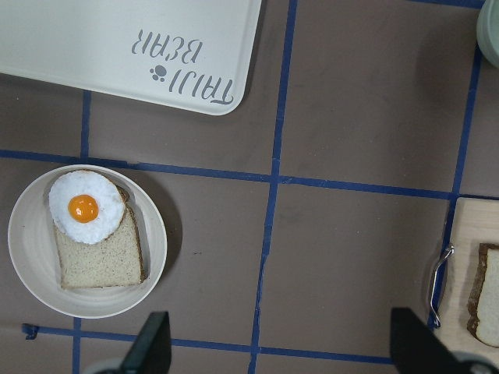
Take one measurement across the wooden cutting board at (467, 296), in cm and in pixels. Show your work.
True size ≈ 21.2 cm
Opposite edges: (467, 198), (467, 351)
Size in pixels = 351 − 198 = 153 px
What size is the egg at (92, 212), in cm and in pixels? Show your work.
True size ≈ 9.4 cm
Opposite edges: (58, 178), (112, 232)
Size in pixels = √((112 − 58)² + (232 − 178)²) = 76 px
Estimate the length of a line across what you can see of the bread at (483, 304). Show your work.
True size ≈ 13.1 cm
Opposite edges: (483, 244), (483, 342)
Size in pixels = 342 − 244 = 98 px
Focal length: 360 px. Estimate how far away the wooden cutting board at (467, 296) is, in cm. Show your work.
Depth = focal length × true size / size in pixels = 360 × 21.2 / 153 = 49.9 cm
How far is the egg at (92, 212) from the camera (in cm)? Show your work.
Depth = focal length × true size / size in pixels = 360 × 9.4 / 76 = 44.5 cm
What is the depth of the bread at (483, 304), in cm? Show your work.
Depth = focal length × true size / size in pixels = 360 × 13.1 / 98 = 48.1 cm
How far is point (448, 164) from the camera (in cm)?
46.8
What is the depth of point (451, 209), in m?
0.476
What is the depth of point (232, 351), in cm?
50.3
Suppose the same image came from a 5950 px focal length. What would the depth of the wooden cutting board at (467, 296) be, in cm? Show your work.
Depth = focal length × true size / size in pixels = 5950 × 21.2 / 153 = 824.4 cm
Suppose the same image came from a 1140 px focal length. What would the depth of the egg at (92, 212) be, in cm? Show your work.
Depth = focal length × true size / size in pixels = 1140 × 9.4 / 76 = 141.0 cm
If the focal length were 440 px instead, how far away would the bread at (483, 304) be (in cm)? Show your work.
Depth = focal length × true size / size in pixels = 440 × 13.1 / 98 = 58.8 cm
